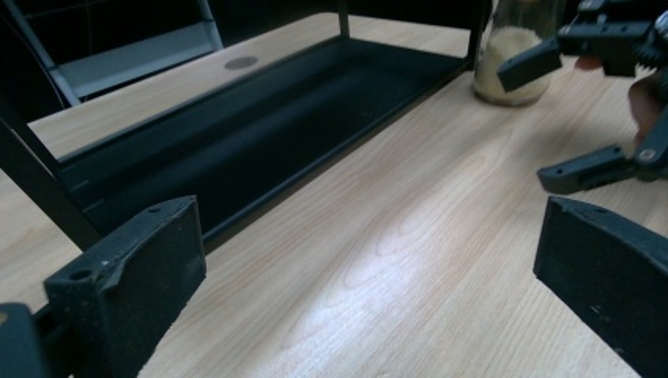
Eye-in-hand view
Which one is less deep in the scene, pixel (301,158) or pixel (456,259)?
Pixel (456,259).

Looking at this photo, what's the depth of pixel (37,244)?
11.2 in.

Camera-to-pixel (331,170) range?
12.5 in.

